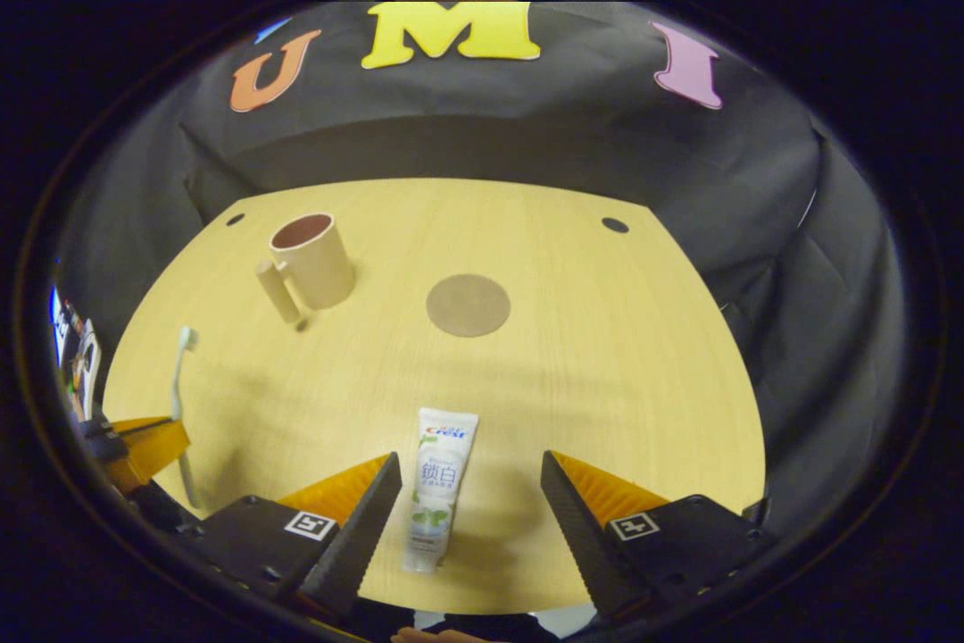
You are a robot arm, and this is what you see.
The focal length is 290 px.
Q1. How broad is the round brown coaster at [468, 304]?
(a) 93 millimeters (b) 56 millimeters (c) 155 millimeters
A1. (a)

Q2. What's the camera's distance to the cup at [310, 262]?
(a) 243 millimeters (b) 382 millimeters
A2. (a)

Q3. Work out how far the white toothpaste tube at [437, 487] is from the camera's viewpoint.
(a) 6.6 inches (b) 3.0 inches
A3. (a)

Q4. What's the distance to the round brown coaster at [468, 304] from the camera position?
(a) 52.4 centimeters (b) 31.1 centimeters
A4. (b)

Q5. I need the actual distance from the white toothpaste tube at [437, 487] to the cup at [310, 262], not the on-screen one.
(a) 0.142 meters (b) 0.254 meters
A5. (b)

